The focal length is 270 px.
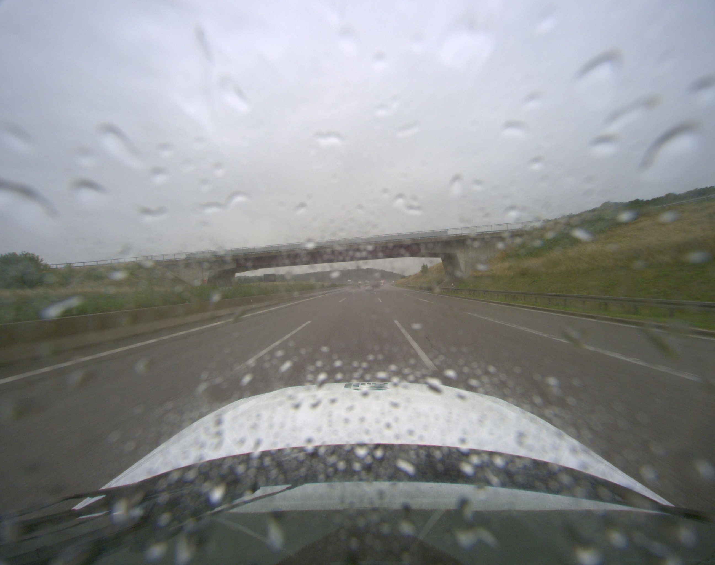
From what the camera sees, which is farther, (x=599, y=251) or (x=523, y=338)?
(x=599, y=251)

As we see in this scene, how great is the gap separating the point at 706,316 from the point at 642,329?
3203 millimetres

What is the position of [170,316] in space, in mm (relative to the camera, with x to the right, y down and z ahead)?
(-7159, 1309, 9963)

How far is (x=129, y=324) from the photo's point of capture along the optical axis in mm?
8227

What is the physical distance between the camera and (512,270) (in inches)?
1196

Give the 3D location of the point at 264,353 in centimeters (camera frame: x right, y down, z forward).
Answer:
(-218, 158, 592)

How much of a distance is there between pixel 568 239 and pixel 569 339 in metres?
31.3

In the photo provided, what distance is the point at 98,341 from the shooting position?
7.11 meters

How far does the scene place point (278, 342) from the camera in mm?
7092

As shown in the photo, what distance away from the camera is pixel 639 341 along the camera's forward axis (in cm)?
649

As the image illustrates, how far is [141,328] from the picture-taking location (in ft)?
28.3

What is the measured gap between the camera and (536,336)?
7.25 m

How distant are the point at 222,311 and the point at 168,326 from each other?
369 centimetres

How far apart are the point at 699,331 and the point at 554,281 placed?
48.1 ft

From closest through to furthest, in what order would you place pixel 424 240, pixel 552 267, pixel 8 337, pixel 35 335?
1. pixel 8 337
2. pixel 35 335
3. pixel 552 267
4. pixel 424 240

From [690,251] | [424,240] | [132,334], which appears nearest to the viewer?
[132,334]

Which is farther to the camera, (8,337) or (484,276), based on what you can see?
(484,276)

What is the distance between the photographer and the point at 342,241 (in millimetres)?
46034

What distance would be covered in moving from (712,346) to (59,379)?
510 inches

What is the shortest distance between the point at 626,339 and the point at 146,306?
1490 centimetres

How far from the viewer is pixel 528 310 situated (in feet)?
48.1

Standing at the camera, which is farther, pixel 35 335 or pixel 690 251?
pixel 690 251

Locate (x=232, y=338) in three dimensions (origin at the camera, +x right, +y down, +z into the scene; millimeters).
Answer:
(-3651, 1596, 7486)
